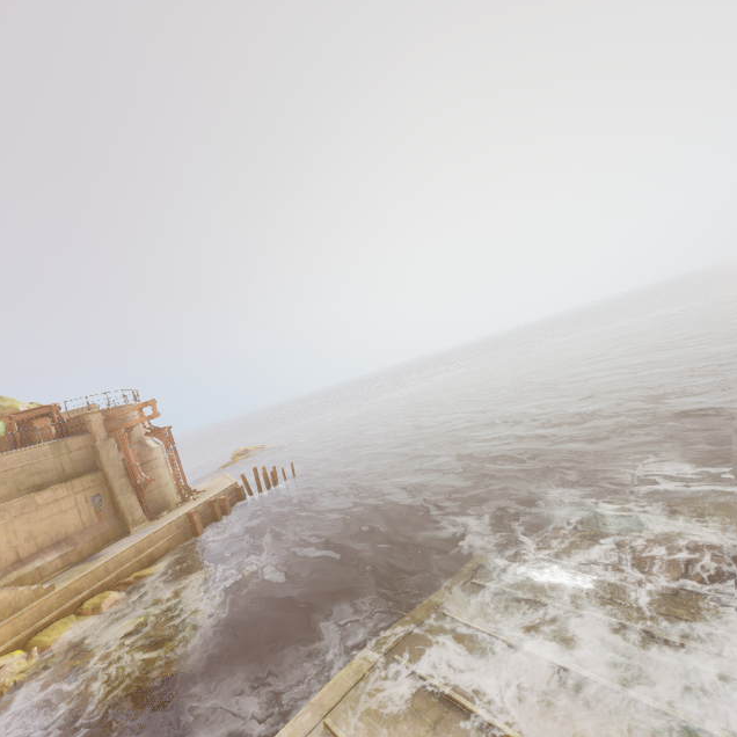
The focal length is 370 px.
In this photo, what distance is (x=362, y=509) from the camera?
19.8 meters

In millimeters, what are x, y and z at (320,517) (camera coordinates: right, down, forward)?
(-2666, 8301, 20553)

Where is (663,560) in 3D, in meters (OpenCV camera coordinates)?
(6.93, 4.53, 8.71)

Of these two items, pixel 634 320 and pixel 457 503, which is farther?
pixel 634 320

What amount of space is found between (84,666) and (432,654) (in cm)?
1135

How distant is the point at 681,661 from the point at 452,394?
47.9 meters

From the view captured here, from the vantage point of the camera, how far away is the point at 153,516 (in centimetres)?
2186

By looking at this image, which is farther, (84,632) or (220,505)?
(220,505)

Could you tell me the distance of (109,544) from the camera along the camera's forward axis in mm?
18943

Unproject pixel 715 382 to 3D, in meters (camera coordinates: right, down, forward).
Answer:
(20.52, 0.91, 21.92)

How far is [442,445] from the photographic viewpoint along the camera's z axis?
2746 cm

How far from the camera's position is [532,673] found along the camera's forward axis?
21.8ft

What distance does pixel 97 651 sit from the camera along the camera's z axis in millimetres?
12795

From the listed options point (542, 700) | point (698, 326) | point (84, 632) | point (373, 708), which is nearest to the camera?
point (542, 700)

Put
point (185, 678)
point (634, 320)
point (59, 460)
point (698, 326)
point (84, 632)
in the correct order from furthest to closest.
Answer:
point (634, 320) → point (698, 326) → point (59, 460) → point (84, 632) → point (185, 678)

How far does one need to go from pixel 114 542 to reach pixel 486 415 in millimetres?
27667

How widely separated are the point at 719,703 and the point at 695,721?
52cm

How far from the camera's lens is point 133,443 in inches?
886

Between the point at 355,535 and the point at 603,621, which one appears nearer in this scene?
the point at 603,621

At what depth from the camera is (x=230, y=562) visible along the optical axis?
1827 centimetres

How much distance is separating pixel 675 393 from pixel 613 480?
1238 centimetres

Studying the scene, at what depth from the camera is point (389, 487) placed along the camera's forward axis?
21864mm

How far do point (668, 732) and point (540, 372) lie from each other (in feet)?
152
